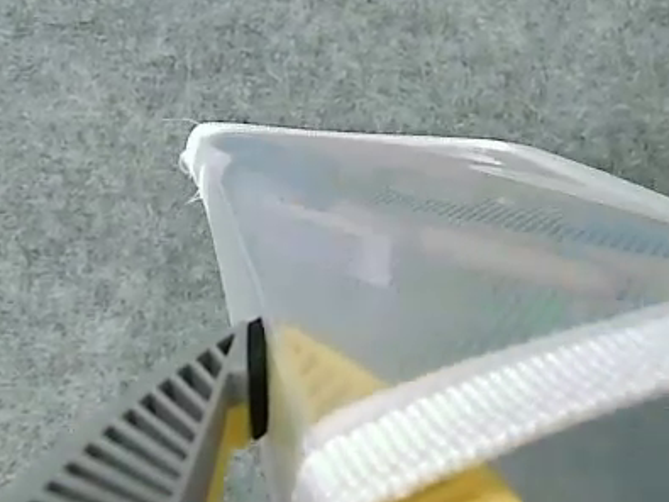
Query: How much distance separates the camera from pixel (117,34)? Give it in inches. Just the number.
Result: 12.1
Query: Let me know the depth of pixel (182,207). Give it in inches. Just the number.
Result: 11.7
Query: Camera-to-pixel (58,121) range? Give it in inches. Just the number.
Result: 11.8
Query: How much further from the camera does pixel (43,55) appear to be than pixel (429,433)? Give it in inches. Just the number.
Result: 8.3
